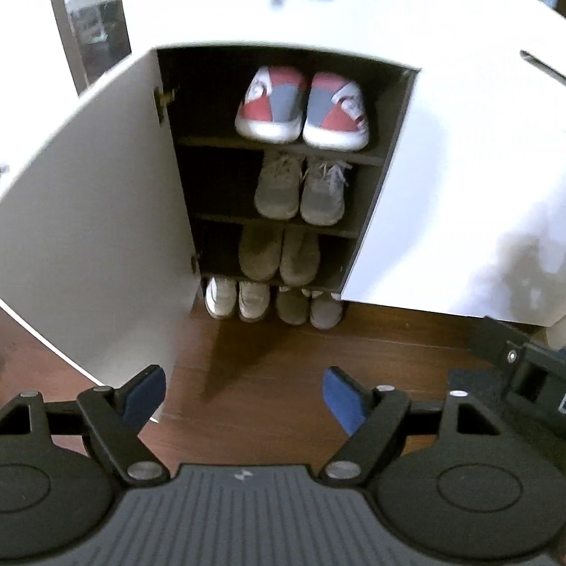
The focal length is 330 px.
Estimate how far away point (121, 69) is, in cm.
31.5
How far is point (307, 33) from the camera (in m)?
0.319
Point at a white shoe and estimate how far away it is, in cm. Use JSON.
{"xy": [253, 297], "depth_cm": 90.7}
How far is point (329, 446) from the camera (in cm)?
78.4
